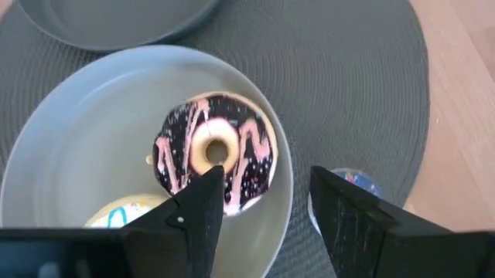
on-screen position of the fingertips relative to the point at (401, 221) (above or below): Above.
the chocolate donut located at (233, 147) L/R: Left.
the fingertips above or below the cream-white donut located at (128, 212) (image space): Above.
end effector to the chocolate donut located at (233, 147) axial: 5 centimeters.
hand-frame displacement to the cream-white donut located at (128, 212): Left by 8 centimeters / down by 4 centimeters / forward by 3 centimeters.
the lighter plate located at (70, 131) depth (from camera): 19 centimeters.
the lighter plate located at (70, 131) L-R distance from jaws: Left by 15 centimeters.
